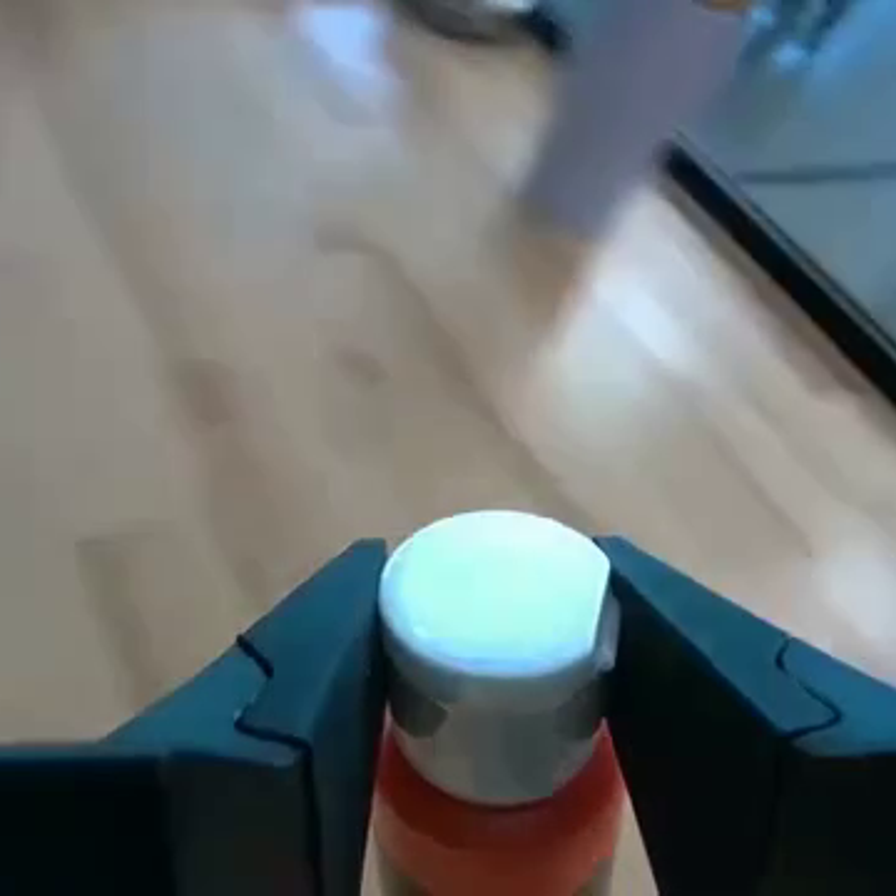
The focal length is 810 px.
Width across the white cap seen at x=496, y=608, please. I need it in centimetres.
Roughly 2.4 cm
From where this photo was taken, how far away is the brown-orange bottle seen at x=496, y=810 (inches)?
Roughly 3.5 in
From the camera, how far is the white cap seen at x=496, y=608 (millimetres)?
Roughly 87 mm
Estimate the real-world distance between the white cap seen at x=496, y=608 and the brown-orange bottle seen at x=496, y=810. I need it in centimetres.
Roughly 2.3 cm
